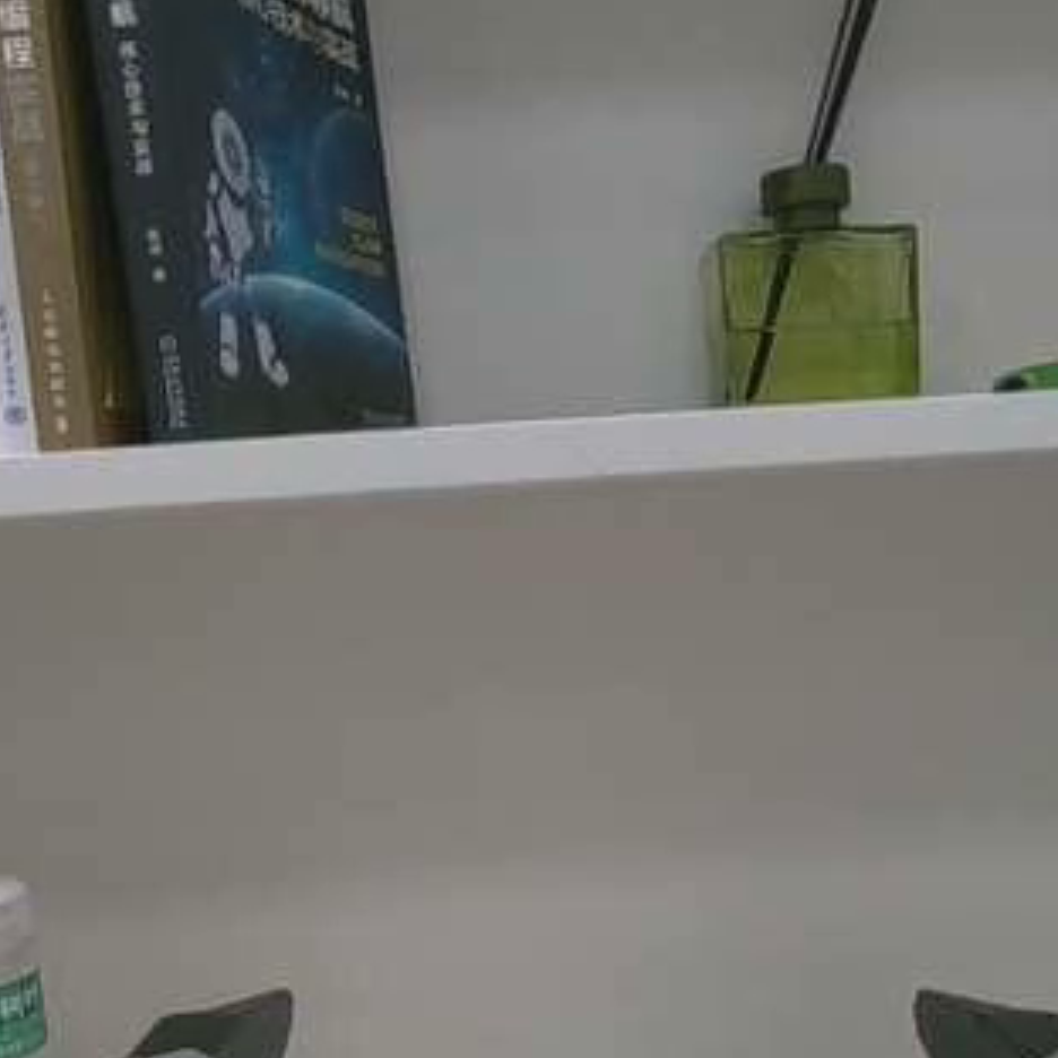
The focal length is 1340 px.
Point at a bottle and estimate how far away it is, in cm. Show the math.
Position in the image: (815, 293)
Edges: (710, 286), (916, 278)
Size in the image = sqrt((916 - 710)^2 + (286 - 278)^2) = 206 px
True size ≈ 9.3 cm
Distance = focal length * true size / size in the image = 1340 * 9.3 / 206 = 60.5 cm
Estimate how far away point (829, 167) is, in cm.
59.0
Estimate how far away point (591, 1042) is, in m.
0.686
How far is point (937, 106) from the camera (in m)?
0.629
